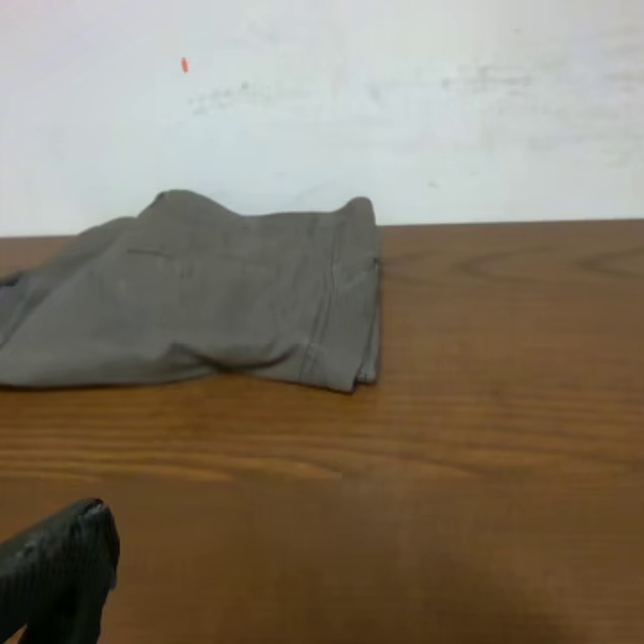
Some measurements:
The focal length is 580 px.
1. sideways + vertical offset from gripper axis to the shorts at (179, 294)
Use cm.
16 centimeters to the left / 10 centimeters down.
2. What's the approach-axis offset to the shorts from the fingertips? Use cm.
Approx. 33 centimeters.
